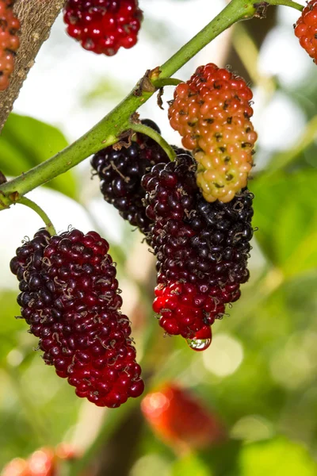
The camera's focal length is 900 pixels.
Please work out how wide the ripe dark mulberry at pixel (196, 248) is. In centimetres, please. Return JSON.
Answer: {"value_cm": 1.2}
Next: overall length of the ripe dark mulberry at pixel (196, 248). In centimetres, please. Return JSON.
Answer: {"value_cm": 2.4}
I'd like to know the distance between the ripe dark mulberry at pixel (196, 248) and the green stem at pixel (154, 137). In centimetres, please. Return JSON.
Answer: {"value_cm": 1.5}
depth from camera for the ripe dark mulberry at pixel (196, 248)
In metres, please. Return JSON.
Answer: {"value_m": 0.116}
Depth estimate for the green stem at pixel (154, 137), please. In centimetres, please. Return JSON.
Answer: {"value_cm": 11.6}
